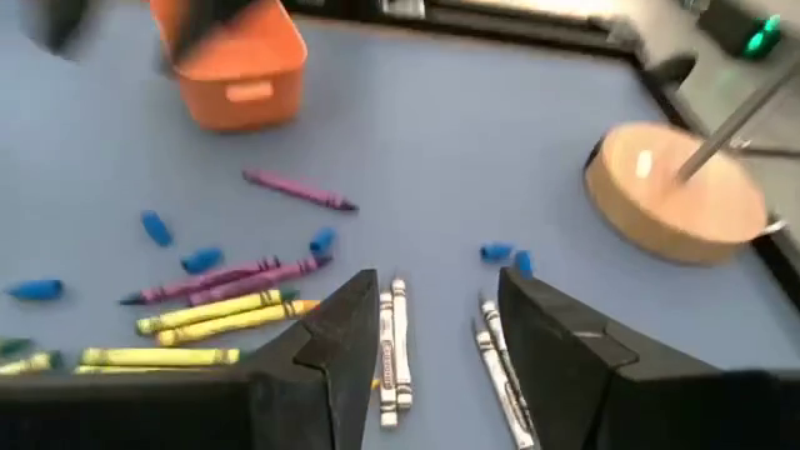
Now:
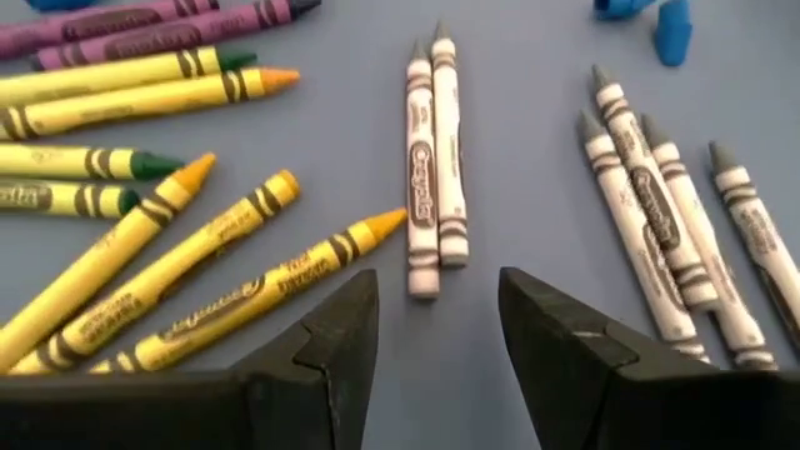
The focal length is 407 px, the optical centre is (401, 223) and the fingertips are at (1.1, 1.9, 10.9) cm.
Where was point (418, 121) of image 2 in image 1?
[384, 328]
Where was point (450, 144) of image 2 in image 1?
[402, 340]
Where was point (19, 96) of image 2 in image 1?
[180, 322]
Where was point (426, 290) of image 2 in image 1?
[390, 423]
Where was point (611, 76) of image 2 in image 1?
[489, 296]
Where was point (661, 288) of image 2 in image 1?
[514, 418]
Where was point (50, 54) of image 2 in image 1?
[195, 296]
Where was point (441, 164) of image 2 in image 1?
[398, 351]
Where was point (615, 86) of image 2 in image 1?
[491, 302]
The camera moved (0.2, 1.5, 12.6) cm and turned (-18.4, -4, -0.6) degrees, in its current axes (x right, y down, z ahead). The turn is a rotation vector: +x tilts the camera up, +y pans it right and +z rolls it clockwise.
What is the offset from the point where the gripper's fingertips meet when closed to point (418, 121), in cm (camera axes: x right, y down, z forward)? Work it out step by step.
Match in image 1: (384, 328)
Lens distortion: small
Without the rotation = (384, 328) rotated by (18.4, 4, 0.6) degrees = (412, 195)
Disparity in y = 195 - 121 = 74 px
Pixels from centre = 195 - 223 = -28 px
Depth = (focal length × move down - pixels from centre × move ahead) / disparity = (407 × 1.5 - (-28) × 12.6) / 74 = (610.5 - (-352.8)) / 74 = 963.3 / 74 = 13.0 cm
Right of the camera = (x - centre x) × depth / focal length = (418 - 401) × 13.0 / 407 = 0.5 cm
Down from the camera = (y - centre y) × depth / focal length = (121 - 223) × 13.0 / 407 = -3.3 cm
Offset = (right, down, depth) - fingertips = (0.5, -3.3, 13.0) - (1.1, 1.9, 10.9) = (-0.6, -5.2, 2.1) cm
Would closing now pinch that exact spot? no
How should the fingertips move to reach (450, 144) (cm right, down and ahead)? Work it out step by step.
Match in image 1: (402, 340)
Lens distortion: small
Without the rotation = (402, 340) rotated by (18.4, 4, 0.6) degrees = (430, 206)
Disparity in y = 206 - 144 = 62 px
Pixels from centre = 206 - 223 = -17 px
Depth = (focal length × move down - pixels from centre × move ahead) / disparity = (407 × 1.5 - (-17) × 12.6) / 62 = (610.5 - (-214.2)) / 62 = 824.7 / 62 = 13.3 cm
Right of the camera = (x - centre x) × depth / focal length = (450 - 401) × 13.3 / 407 = 1.6 cm
Down from the camera = (y - centre y) × depth / focal length = (144 - 223) × 13.3 / 407 = -2.6 cm
Offset = (right, down, depth) - fingertips = (1.6, -2.6, 13.3) - (1.1, 1.9, 10.9) = (0.5, -4.5, 2.4) cm
Would closing now pinch that exact spot? no
